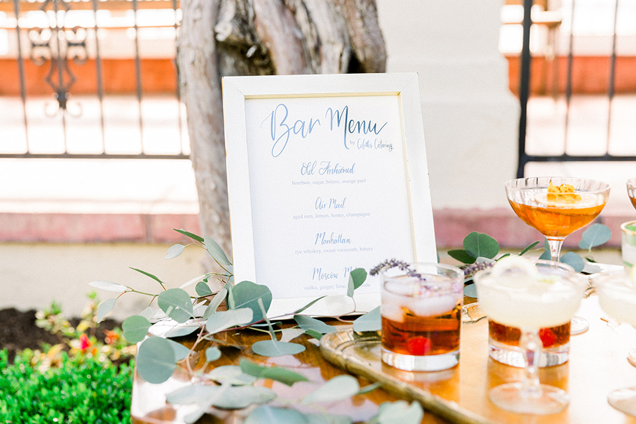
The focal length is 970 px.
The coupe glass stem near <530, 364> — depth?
89.2 cm.
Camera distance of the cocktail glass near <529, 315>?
85.7 cm.
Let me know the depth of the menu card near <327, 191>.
110.4 cm.
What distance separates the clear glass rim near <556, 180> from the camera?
115.7 cm.
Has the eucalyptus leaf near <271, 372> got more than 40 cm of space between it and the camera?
Yes.
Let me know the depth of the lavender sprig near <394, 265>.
96.4 cm.
